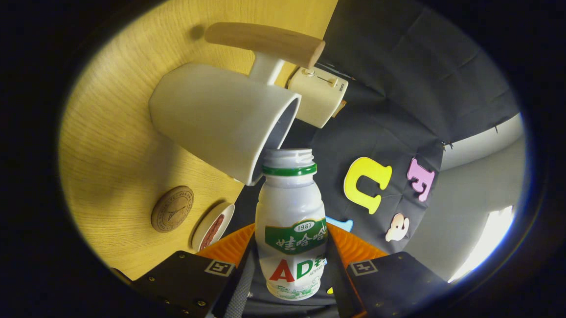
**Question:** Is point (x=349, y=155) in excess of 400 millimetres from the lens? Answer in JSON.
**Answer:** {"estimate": true}

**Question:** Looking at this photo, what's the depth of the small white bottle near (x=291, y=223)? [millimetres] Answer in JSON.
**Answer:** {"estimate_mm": 92}

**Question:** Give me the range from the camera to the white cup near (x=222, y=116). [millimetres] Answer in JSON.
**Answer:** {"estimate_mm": 70}

